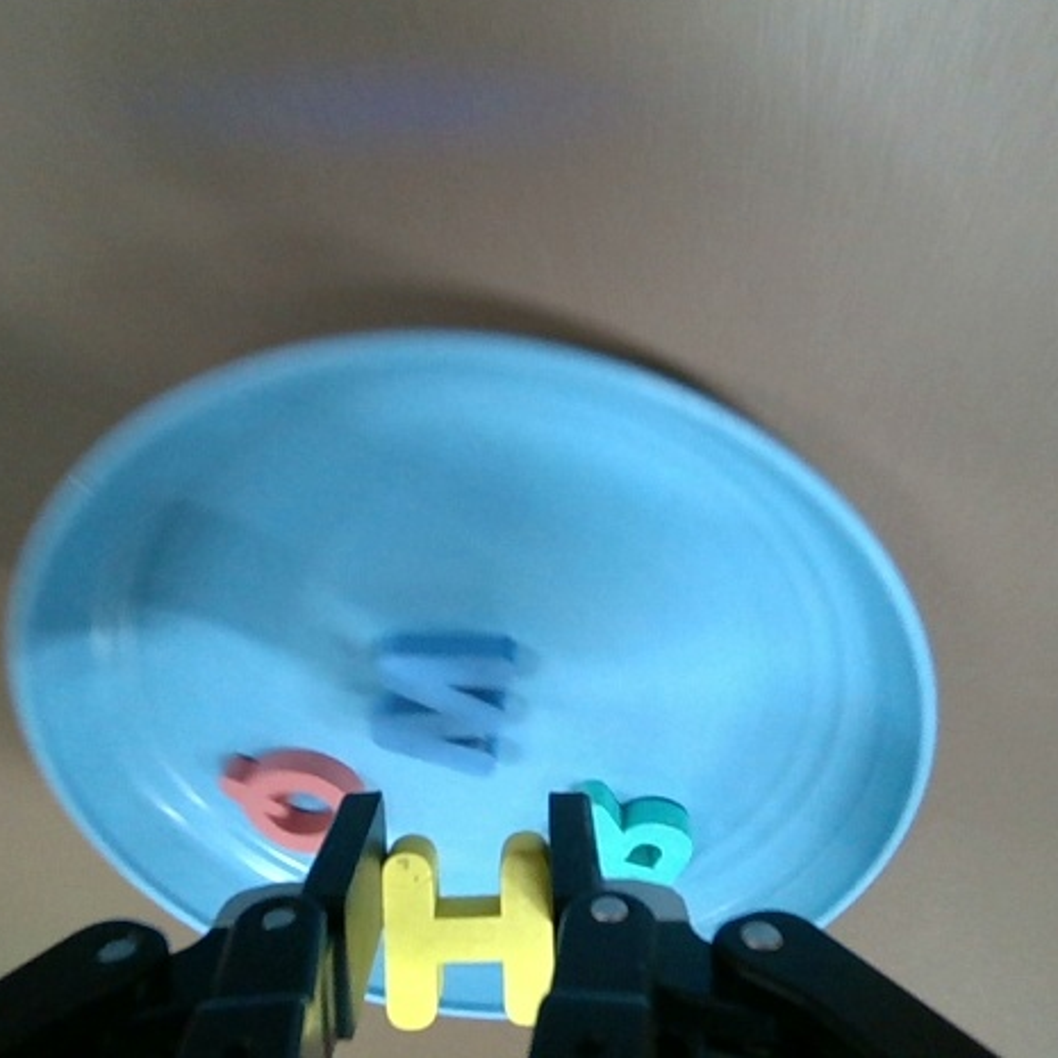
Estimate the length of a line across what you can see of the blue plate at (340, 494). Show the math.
Real span ≈ 18.0 cm
Edges: (10, 622), (924, 638)
Span in the image = sqrt((924 - 10)^2 + (638 - 622)^2) = 914 px
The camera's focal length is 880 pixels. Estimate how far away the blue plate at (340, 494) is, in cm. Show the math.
Distance = focal length * real span / span in the image = 880 * 18.0 / 914 = 17.3 cm
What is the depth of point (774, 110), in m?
0.143
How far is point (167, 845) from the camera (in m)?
0.226
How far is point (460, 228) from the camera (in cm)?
15.6
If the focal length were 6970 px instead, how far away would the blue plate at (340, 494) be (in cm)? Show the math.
Distance = focal length * real span / span in the image = 6970 * 18.0 / 914 = 137.3 cm
